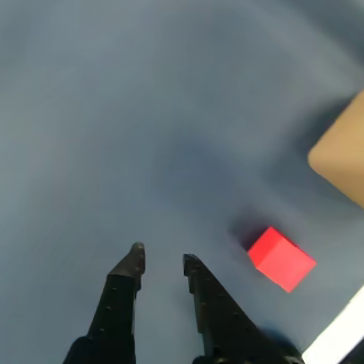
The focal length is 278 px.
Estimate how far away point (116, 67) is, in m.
0.23
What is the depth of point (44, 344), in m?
0.27
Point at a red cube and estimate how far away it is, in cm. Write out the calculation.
Position in the image: (280, 259)
Endpoints: (266, 276), (293, 243)
Size in pixels = √((293 − 266)² + (276 − 243)²) = 43 px
Actual size ≈ 3.1 cm
Distance = focal length × actual size / size in pixels = 278 × 3.1 / 43 = 20.0 cm
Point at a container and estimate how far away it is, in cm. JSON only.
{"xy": [356, 158], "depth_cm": 15.6}
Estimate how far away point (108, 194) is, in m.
0.24
